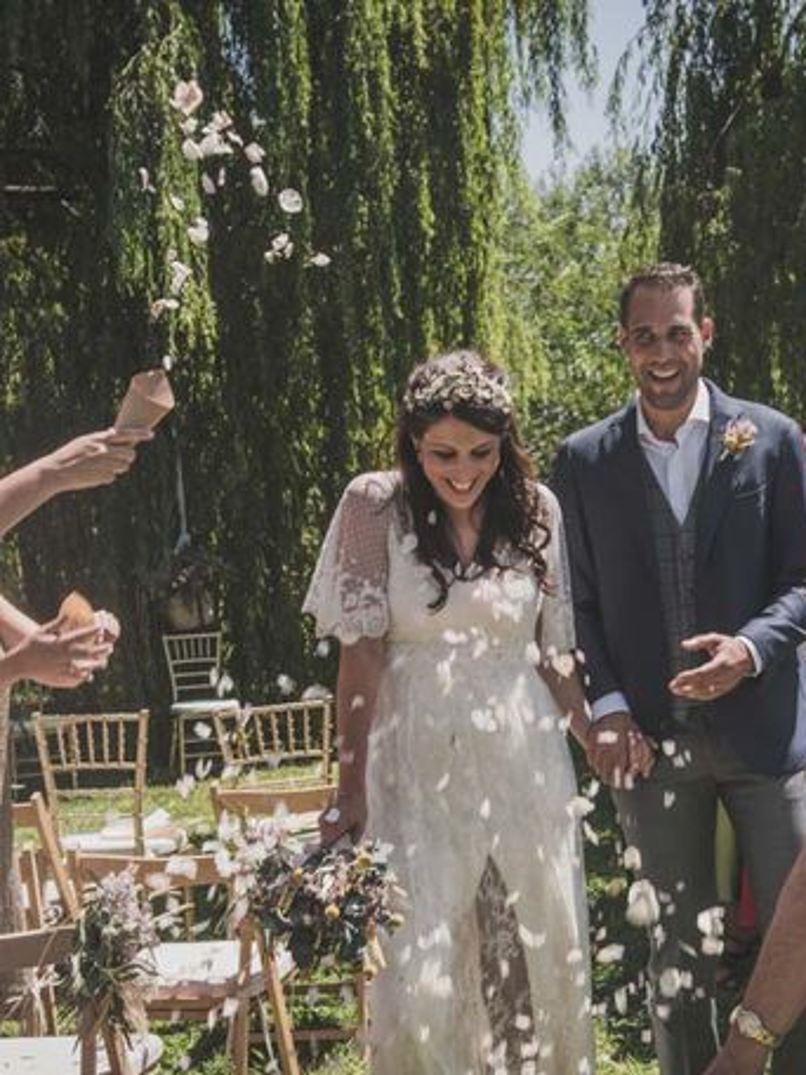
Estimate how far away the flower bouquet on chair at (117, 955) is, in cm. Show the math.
Opposite edges: (130, 873), (106, 1029)
Physical size ≈ 29.8 cm
Apparent size = √((130 - 106)² + (1029 - 873)²) = 158 px
Focal length ≈ 1630 px
Distance from the camera = focal length · physical size / apparent size = 1630 · 29.8 / 158 = 307.4 cm
